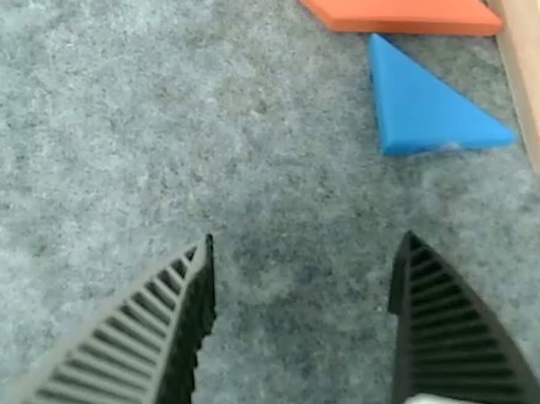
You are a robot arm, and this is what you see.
From the viewpoint of this photo, pixel (226, 316) is 146 mm away.
Between pixel (196, 49) and pixel (188, 309), the distance is 85 mm.
For pixel (280, 331) versus pixel (188, 309), the deeper object is pixel (280, 331).
